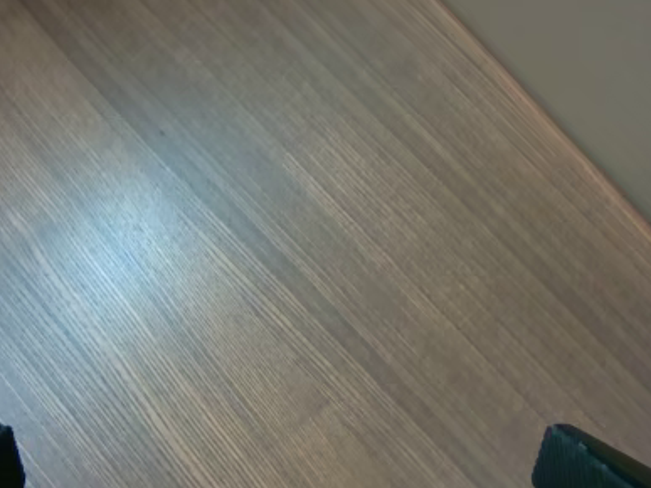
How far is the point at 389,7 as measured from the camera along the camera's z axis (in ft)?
1.522

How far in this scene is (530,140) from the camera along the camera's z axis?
17.68 inches

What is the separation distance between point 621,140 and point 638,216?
0.209 ft

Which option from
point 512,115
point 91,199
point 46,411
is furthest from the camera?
point 512,115

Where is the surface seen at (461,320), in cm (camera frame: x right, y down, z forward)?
(9.6, 5.4, 39.3)

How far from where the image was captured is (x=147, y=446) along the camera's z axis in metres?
0.330

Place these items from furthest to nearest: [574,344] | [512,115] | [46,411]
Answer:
[512,115] → [574,344] → [46,411]

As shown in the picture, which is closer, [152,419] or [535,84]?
[152,419]

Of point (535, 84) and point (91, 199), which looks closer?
point (91, 199)

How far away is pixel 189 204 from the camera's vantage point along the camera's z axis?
0.382 meters

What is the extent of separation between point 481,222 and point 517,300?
62 millimetres

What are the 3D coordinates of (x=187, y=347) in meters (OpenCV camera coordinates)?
(-0.091, 0.068, 0.353)

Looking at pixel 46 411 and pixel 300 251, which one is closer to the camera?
pixel 46 411

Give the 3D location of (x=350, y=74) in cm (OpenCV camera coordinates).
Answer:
(1.9, -13.3, 43.8)

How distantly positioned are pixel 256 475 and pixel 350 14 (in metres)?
0.360

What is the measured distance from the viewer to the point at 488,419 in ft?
1.233

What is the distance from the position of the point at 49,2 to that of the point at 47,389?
29.2 centimetres

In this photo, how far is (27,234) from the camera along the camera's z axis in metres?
0.354

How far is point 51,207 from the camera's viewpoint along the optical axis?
0.363 m

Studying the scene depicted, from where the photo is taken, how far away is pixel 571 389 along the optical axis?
1.291 feet

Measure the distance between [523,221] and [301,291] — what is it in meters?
0.180

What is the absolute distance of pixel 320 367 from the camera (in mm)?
365

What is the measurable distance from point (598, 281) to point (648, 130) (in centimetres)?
11.3
